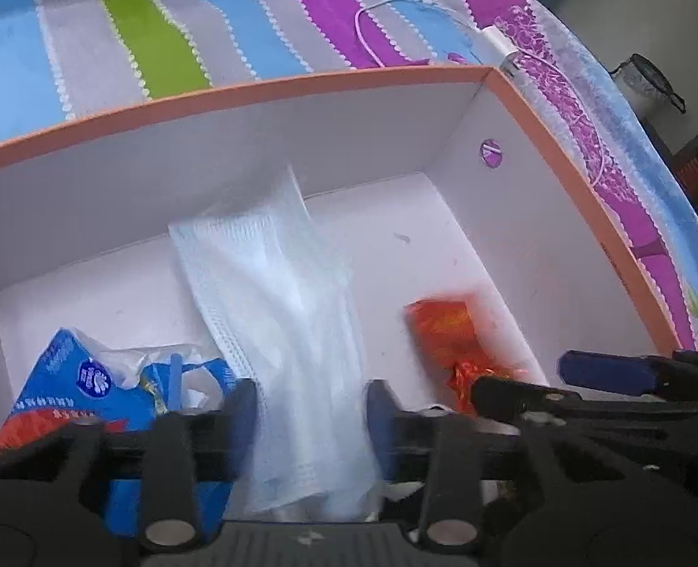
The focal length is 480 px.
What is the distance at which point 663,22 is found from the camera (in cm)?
144.9

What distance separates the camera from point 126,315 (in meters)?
0.256

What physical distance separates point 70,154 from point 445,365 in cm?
24.1

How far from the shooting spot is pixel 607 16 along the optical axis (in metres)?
1.651

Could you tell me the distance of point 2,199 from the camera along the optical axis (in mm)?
173

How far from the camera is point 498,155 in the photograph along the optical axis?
0.308m

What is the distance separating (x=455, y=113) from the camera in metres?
0.308

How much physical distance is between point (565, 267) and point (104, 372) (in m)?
0.270

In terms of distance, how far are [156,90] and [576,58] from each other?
0.486 m

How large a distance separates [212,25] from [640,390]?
420mm

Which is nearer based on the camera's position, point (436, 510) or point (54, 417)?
point (436, 510)

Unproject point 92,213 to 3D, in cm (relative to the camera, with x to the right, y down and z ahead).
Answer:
(-13.3, -3.7, 22.2)

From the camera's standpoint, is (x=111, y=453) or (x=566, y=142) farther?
(x=566, y=142)

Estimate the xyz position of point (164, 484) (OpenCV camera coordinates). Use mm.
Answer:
(-30, 33, 69)

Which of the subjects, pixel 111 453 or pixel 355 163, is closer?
pixel 111 453

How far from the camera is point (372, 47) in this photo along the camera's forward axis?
0.432 metres

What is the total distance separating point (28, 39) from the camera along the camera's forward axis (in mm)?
297

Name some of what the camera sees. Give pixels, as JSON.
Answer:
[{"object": "blue face mask", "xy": [276, 314]}]
